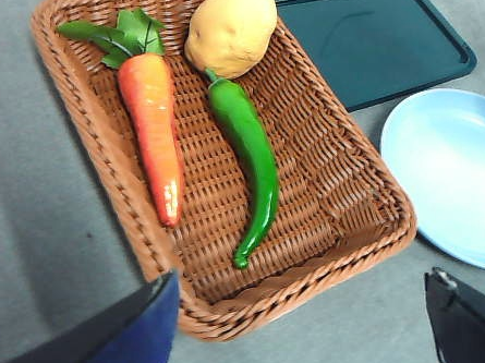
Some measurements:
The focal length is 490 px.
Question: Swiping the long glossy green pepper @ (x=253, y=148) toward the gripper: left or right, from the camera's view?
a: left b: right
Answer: b: right

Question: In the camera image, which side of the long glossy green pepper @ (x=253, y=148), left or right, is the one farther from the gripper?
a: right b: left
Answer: b: left

